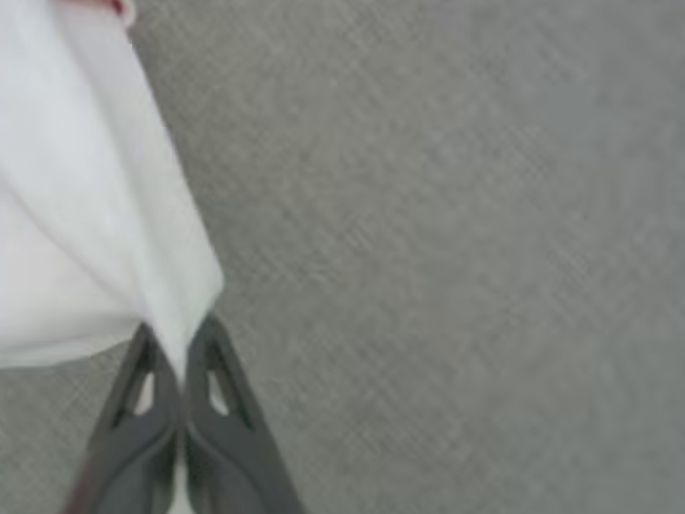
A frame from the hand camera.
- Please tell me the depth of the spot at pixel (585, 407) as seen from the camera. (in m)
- 0.237 m.
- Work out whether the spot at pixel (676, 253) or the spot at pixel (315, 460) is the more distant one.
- The spot at pixel (676, 253).
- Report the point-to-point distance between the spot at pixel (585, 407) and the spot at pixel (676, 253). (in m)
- 0.065 m.
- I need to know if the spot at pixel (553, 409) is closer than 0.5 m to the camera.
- Yes.
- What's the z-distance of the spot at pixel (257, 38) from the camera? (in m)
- 0.193 m.
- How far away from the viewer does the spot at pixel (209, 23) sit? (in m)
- 0.187 m.
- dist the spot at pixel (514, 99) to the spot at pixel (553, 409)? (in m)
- 0.104 m.
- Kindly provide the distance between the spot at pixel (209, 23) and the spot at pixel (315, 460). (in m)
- 0.136 m.
